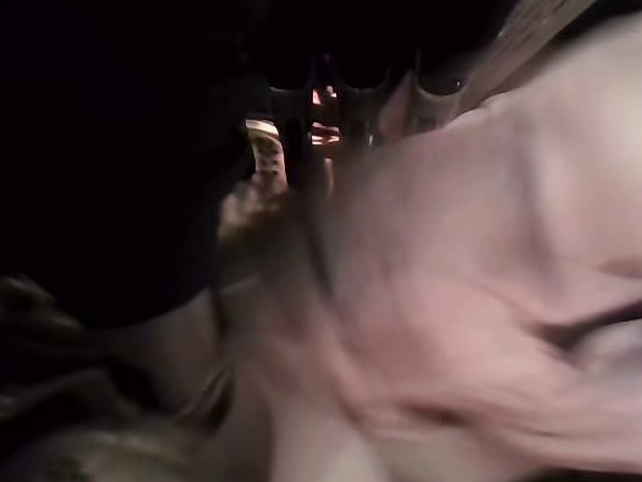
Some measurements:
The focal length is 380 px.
**Question:** quick q: the surface at (191,337) under 5 centimetres from the cam? Reply YES or NO.
**Answer:** NO

**Question:** Find the distance between the surface at (191,382) and the surface at (448,99).
**Answer:** 9.9 centimetres

**Question:** distance camera the surface at (191,382)
**Answer:** 11.0 centimetres

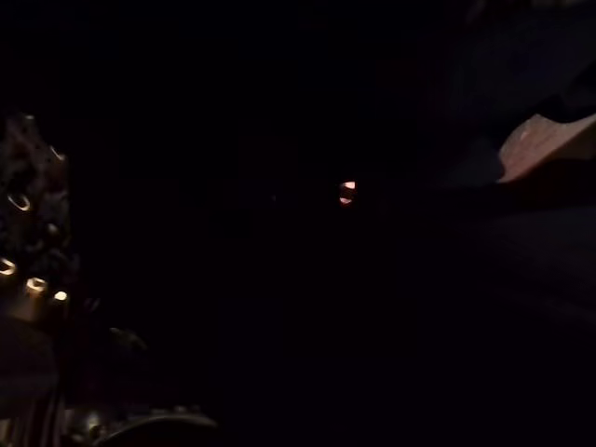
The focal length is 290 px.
**Question:** quick q: the surface at (518,109) under 20 centimetres from the cam? Reply YES or NO.
**Answer:** YES

**Question:** Find the distance between the surface at (125,348) and the surface at (529,96).
**Answer:** 12.3 centimetres

**Question:** distance camera the surface at (95,299)
**Answer:** 6.5 centimetres

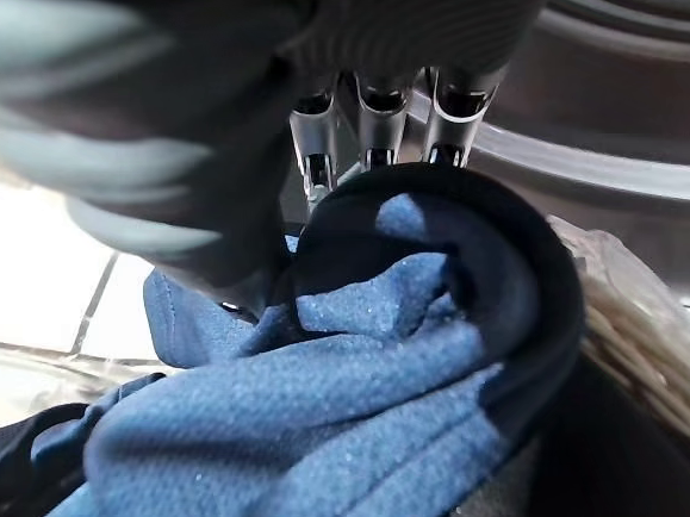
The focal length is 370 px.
**Question:** quick q: the surface at (74,454) under 30 centimetres from the cam? Reply YES or NO.
**Answer:** YES

**Question:** Find the distance between the surface at (266,499) and the surface at (608,506).
**Answer:** 5.8 centimetres

**Question:** distance camera the surface at (266,499)
**Answer:** 5.9 centimetres

